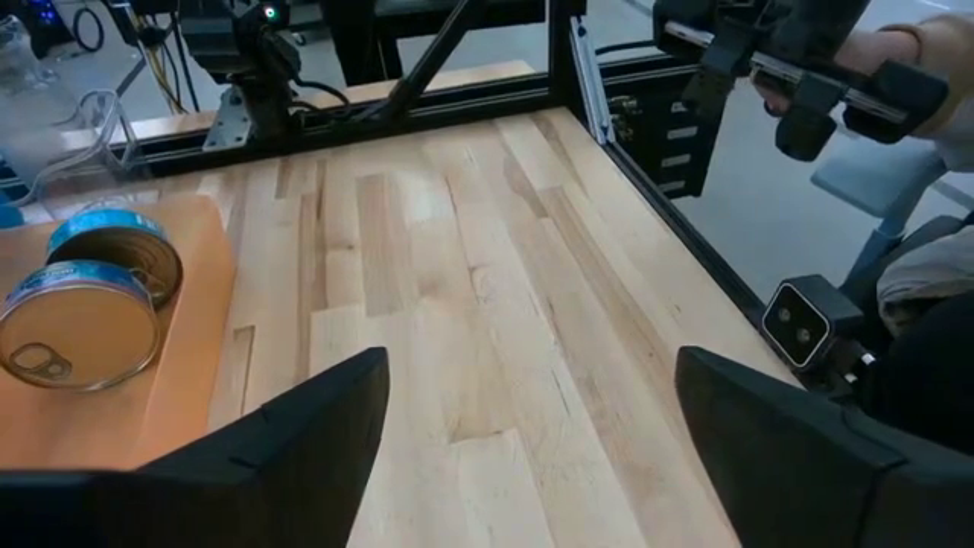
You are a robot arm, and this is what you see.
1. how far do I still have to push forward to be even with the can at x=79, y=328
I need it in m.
0.196
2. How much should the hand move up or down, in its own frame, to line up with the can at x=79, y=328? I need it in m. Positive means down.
0.086
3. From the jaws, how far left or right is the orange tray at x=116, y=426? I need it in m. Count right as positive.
-0.263
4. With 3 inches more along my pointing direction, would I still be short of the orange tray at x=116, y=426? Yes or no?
Yes
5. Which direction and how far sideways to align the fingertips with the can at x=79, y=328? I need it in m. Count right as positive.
-0.285
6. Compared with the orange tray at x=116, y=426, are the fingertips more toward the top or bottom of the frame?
Top
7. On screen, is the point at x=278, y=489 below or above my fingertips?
Below
